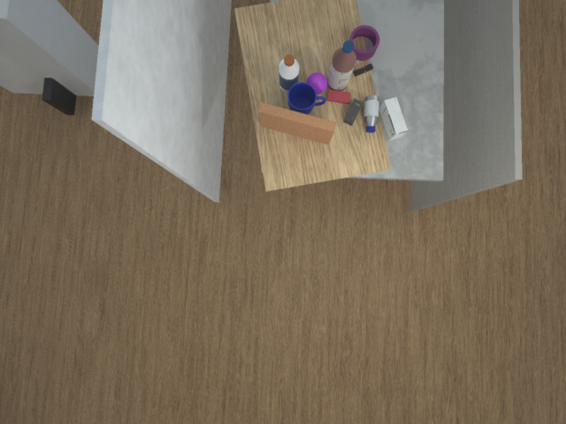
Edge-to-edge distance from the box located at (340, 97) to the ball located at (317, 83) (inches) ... 0.5 inches
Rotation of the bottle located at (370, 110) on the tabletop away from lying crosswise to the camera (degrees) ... 86 degrees
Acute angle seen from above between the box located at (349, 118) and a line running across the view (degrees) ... 64 degrees
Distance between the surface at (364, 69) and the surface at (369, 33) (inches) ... 4.6 inches
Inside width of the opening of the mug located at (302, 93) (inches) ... 3.2 inches
